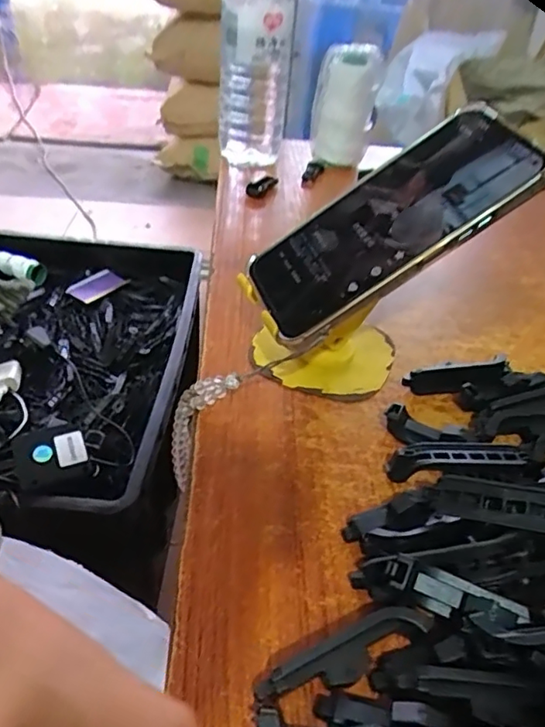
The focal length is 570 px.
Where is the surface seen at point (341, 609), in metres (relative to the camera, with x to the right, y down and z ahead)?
(0.030, 0.108, 0.247)

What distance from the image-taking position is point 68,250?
108.9 cm

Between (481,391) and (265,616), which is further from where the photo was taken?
(481,391)

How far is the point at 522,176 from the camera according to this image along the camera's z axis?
297 mm

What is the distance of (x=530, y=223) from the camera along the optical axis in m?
0.621

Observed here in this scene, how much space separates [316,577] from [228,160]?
19.89 inches

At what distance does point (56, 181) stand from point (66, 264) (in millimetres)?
1024

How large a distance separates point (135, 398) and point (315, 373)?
0.500m

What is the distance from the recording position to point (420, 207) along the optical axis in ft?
1.039

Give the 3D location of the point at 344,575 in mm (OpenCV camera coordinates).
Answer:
(32, 96, 257)

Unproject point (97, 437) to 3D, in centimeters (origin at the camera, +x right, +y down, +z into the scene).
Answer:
(-21.9, 9.3, 71.3)

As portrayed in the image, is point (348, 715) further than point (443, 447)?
No

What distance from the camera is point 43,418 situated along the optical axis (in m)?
0.760

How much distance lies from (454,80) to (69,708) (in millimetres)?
936

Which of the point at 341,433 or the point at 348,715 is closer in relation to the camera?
the point at 348,715

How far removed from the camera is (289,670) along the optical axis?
20.6cm

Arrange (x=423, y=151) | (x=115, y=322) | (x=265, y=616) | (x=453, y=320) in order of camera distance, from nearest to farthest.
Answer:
(x=265, y=616)
(x=423, y=151)
(x=453, y=320)
(x=115, y=322)

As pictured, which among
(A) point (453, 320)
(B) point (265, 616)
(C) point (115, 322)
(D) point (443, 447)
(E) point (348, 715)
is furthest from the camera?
(C) point (115, 322)

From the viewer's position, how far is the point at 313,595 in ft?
0.818

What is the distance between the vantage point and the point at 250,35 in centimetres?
56.4

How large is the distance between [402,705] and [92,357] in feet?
2.501

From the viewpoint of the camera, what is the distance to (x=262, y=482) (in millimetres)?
295

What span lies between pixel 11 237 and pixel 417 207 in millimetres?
961
